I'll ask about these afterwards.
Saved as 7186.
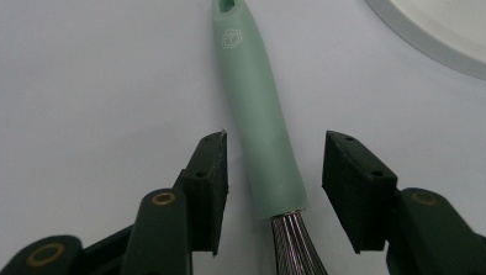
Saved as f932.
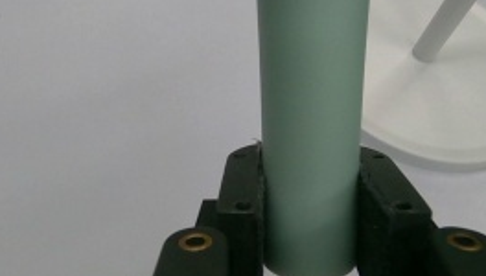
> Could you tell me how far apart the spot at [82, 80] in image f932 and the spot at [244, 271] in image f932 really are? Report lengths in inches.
9.7 inches
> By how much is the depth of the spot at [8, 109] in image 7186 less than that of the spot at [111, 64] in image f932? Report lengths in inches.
6.1 inches
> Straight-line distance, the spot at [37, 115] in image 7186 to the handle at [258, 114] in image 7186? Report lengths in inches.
4.6 inches
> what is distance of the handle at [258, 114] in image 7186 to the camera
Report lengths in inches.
4.6 inches
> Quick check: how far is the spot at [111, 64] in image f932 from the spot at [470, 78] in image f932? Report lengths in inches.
11.2 inches
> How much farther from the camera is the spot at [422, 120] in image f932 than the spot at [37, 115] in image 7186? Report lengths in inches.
5.9 inches
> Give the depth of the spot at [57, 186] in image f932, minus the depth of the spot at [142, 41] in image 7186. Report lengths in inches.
3.5 inches
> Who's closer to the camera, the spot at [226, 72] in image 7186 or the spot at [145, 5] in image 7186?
The spot at [226, 72] in image 7186
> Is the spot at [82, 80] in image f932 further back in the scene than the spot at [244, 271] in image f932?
Yes
